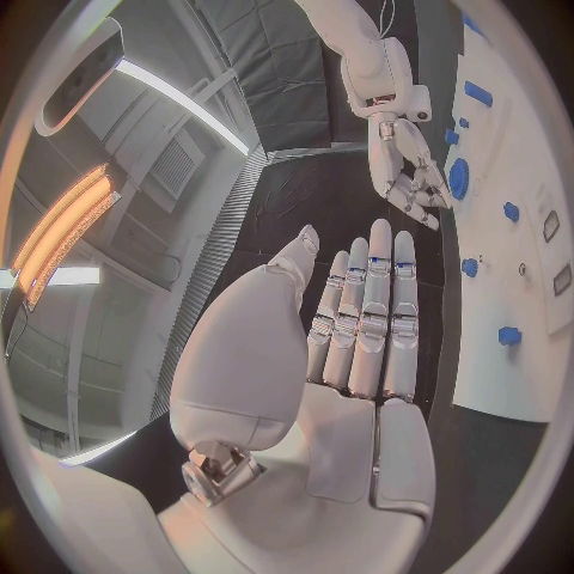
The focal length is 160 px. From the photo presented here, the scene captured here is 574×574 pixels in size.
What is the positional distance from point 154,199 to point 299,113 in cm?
167.1

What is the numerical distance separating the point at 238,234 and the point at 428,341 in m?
1.26

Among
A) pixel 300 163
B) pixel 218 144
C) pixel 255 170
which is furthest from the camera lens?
pixel 218 144

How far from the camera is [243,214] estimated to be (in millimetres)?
1221

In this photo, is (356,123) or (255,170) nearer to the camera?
(356,123)

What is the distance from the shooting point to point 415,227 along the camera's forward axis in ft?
2.11

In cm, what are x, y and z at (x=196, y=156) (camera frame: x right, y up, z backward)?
(-117.4, 133.8, -159.9)

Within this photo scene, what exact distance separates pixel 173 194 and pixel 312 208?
170.1 centimetres

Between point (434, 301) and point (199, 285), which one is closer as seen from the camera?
point (434, 301)

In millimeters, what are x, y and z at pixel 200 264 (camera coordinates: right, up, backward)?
(-802, 171, -1323)

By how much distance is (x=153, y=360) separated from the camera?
1.25 metres

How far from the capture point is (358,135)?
0.95 m

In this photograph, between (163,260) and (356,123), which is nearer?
(356,123)

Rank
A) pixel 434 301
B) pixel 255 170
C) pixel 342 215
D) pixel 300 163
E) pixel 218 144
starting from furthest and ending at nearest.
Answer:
pixel 218 144 > pixel 255 170 > pixel 300 163 > pixel 342 215 > pixel 434 301

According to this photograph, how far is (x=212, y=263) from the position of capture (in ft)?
4.06

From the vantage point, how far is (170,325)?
129.0 centimetres

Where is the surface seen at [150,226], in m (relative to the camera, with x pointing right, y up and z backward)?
(-1.571, 0.558, -1.381)

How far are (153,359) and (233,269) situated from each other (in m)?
1.23

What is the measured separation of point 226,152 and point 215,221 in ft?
3.39

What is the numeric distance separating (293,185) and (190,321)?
3.789ft

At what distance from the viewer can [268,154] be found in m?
1.36

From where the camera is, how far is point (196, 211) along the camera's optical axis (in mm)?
1612

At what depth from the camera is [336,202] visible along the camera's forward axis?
0.88 m
